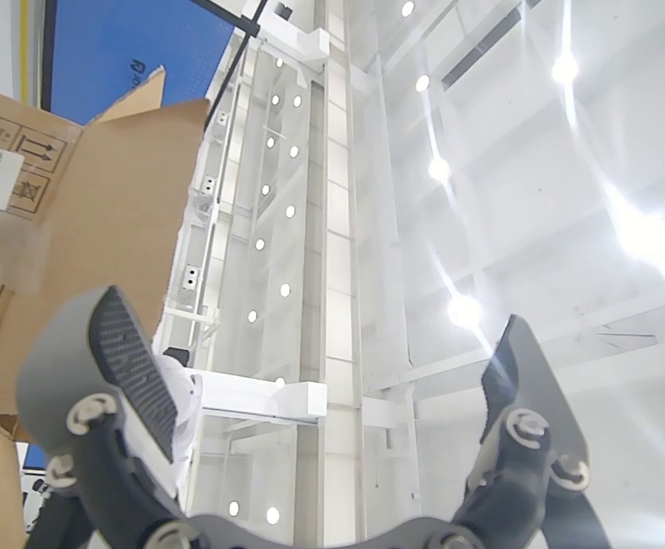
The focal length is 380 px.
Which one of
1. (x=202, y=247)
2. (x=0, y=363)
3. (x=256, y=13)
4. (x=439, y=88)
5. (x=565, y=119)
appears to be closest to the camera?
(x=0, y=363)

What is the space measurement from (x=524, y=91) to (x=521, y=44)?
23.31 inches

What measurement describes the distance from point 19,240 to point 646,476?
4.234 m

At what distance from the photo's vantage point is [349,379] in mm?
5017

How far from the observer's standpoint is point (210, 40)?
7.338 feet

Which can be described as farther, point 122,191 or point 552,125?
point 552,125

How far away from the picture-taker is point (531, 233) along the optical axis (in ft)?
12.807

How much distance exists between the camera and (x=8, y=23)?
1.806 metres

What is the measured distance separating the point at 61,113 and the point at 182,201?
3.316 m

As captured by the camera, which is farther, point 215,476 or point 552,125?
point 215,476

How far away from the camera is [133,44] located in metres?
2.263

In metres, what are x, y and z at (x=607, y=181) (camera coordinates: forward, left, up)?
(3.492, -2.476, 0.845)

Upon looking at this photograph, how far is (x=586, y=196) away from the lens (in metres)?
3.578

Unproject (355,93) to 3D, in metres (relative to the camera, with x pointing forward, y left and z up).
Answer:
(6.172, -0.357, 2.859)

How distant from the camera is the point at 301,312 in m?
5.549

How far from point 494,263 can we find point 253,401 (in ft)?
11.023

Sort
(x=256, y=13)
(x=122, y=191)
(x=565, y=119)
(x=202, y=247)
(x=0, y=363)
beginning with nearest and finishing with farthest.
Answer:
(x=0, y=363)
(x=122, y=191)
(x=256, y=13)
(x=565, y=119)
(x=202, y=247)

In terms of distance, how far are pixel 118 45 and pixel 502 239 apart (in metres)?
3.755

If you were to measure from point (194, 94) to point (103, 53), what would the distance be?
1.909 ft

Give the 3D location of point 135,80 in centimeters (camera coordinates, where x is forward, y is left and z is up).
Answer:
(247.1, 129.4, 127.9)

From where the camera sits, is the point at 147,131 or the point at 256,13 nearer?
the point at 147,131

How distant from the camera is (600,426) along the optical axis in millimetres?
3299

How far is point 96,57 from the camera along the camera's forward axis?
7.677ft
